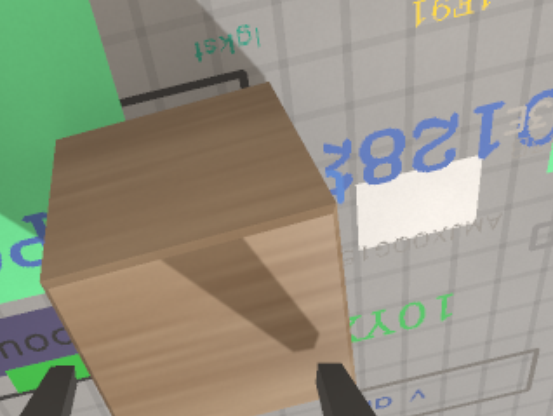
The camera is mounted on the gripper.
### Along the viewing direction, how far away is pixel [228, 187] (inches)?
It's about 3.7 inches away.

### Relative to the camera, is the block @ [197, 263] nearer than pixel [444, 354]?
Yes

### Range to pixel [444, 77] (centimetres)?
13.0 centimetres, roughly.

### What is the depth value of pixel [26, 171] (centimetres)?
Approximately 11.9 centimetres.

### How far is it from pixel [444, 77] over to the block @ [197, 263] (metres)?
It's about 0.072 metres.

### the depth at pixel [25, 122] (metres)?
Estimated at 0.113 metres.

